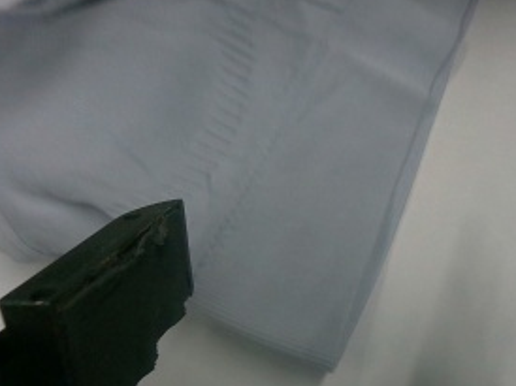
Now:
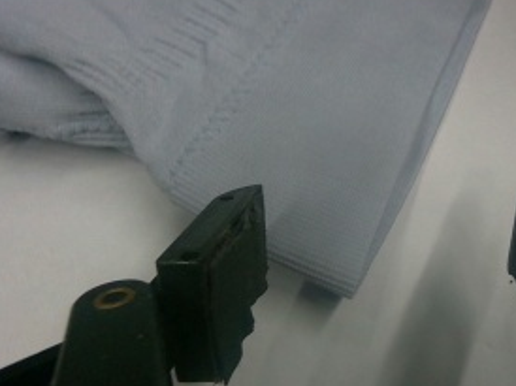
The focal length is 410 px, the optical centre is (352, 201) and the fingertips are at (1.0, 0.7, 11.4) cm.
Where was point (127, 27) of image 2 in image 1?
[150, 169]
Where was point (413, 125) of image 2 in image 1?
[377, 220]
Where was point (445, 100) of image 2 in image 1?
[404, 194]
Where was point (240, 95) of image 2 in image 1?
[237, 214]
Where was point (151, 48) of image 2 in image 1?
[168, 183]
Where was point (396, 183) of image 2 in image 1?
[364, 272]
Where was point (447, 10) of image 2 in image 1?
[401, 118]
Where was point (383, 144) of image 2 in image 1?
[351, 240]
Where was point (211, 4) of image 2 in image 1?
[212, 141]
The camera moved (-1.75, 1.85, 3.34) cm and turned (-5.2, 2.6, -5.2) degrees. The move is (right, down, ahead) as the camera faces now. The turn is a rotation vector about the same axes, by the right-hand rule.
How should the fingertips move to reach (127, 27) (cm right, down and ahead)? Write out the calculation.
Same point in image 1: (150, 169)
Lens distortion: small
Without the rotation = (150, 169) rotated by (5.2, -2.6, 5.2) degrees = (129, 110)
Shift in y = 110 − 27 = 83 px
Pixels from centre = 110 − 201 = -91 px
Depth = (focal length × move down − pixels from centre × move ahead) ÷ shift = (410 × 1.85 − (-91) × 3.34) ÷ 83 = (758.5 − (-303.94)) ÷ 83 = 1062.44 ÷ 83 = 12.8 cm
Right of the camera = (x − centre x) × depth ÷ focal length = (127 − 352) × 12.8 ÷ 410 = -7.0 cm
Down from the camera = (y − centre y) × depth ÷ focal length = (27 − 201) × 12.8 ÷ 410 = -5.4 cm
From the fingertips = (right, down, depth) − fingertips = (-7.0, -5.4, 12.8) − (1.0, 0.7, 11.4) = (-8.0, -6.1, 1.4) cm
Is that point where the fingertips would close? no
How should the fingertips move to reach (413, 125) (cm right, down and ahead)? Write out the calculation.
Same point in image 1: (377, 220)
Lens distortion: small
Without the rotation = (377, 220) rotated by (5.2, -2.6, 5.2) degrees = (358, 184)
Shift in y = 184 − 125 = 59 px
Pixels from centre = 184 − 201 = -17 px
Depth = (focal length × move down − pixels from centre × move ahead) ÷ shift = (410 × 1.85 − (-17) × 3.34) ÷ 59 = (758.5 − (-56.78)) ÷ 59 = 815.28 ÷ 59 = 13.8 cm
Right of the camera = (x − centre x) × depth ÷ focal length = (413 − 352) × 13.8 ÷ 410 = 2.1 cm
Down from the camera = (y − centre y) × depth ÷ focal length = (125 − 201) × 13.8 ÷ 410 = -2.6 cm
From the fingertips = (right, down, depth) − fingertips = (2.1, -2.6, 13.8) − (1.0, 0.7, 11.4) = (1.1, -3.3, 2.4) cm
Is that point where the fingertips would close? no
